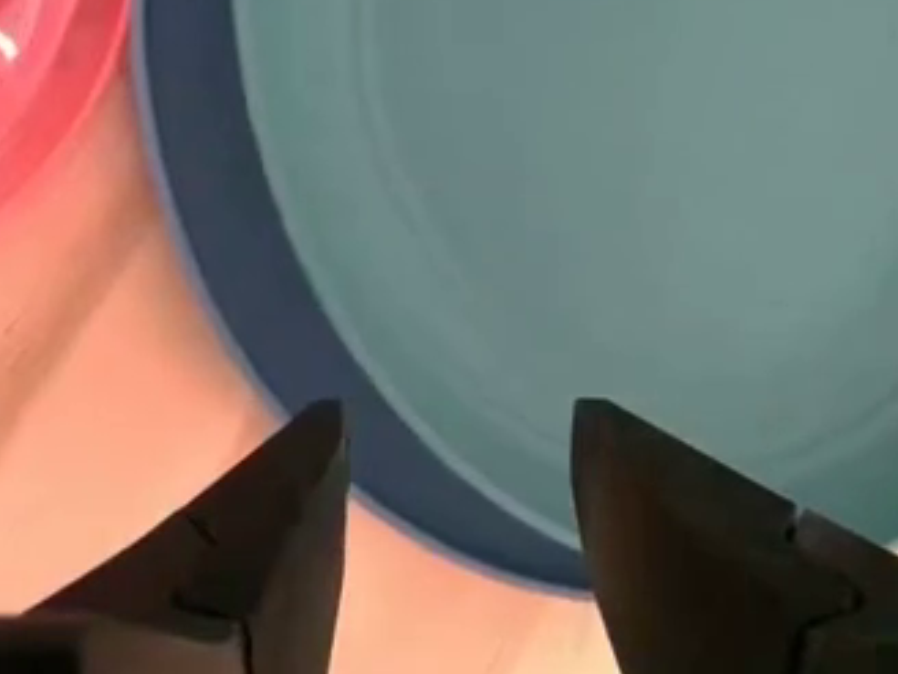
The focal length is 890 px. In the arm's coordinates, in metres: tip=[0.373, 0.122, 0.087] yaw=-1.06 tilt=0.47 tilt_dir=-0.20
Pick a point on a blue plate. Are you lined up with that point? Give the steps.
Blue plate: at (245, 269)
Spot straight below the gripper: (372, 387)
Offset right in the image ~ -0.016 m
Offset up in the image ~ 0.019 m
Image right, in the arm's axes = (cos(yaw), sin(yaw)) = (cos(-1.06), sin(-1.06)) = (0.489, -0.872)
Image up, in the arm's axes = (-sin(yaw), cos(yaw)) = (0.872, 0.489)
Move = offset right * image right + offset up * image up = -0.016 * (0.489, -0.872) + 0.019 * (0.872, 0.489) = (0.009, 0.023) m
Goal = tip + move = (0.373, 0.122) + (0.009, 0.023) = (0.382, 0.145) m
Distance to move = sqrt(0.009**2 + 0.023**2) = 0.025 m
Lined up (within 0.02 m)? 0.025 >= 0.02, so no
